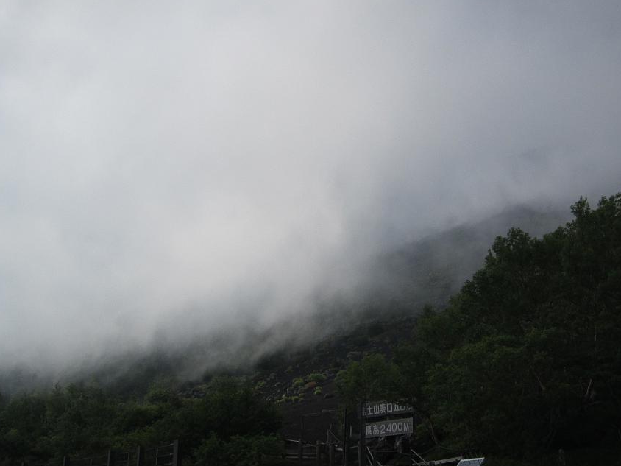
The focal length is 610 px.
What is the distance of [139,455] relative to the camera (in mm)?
23101

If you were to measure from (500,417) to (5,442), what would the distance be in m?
42.1

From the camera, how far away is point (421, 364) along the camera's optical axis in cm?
3008

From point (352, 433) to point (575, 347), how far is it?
851 inches

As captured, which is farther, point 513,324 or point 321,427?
point 321,427

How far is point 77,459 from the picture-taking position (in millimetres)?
25321

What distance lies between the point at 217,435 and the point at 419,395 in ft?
33.6

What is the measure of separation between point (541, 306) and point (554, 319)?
1373mm

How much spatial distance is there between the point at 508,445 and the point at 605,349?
197 inches

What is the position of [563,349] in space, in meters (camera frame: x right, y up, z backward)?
(8.93, -4.10, -21.58)

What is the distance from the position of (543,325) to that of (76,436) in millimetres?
31179

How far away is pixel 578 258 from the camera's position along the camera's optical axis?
2355 centimetres

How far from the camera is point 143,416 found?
1727 inches

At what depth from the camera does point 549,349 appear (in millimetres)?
21364

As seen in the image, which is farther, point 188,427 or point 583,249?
point 188,427

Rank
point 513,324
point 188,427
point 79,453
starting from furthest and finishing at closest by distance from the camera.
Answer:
point 79,453 → point 188,427 → point 513,324

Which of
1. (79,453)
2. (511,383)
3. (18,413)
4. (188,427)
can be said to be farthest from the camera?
(18,413)

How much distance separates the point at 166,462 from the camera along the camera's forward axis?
27.1 metres

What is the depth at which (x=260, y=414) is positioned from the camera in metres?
32.9

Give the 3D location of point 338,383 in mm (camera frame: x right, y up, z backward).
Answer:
(2064, -11222, -45873)

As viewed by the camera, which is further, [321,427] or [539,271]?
[321,427]

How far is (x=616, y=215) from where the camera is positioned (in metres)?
23.8

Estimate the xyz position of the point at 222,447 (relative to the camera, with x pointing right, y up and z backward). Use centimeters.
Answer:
(-395, -963, -2763)
